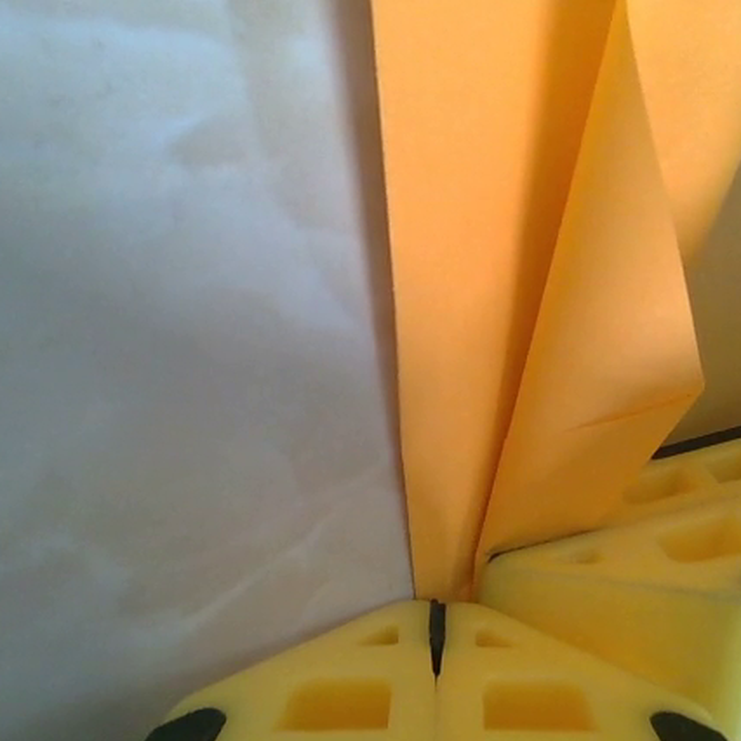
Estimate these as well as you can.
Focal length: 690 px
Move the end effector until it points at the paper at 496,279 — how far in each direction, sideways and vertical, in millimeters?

Shift it 7 millimeters to the right and 48 millimeters up.

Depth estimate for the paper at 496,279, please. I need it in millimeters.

About 79 millimeters.

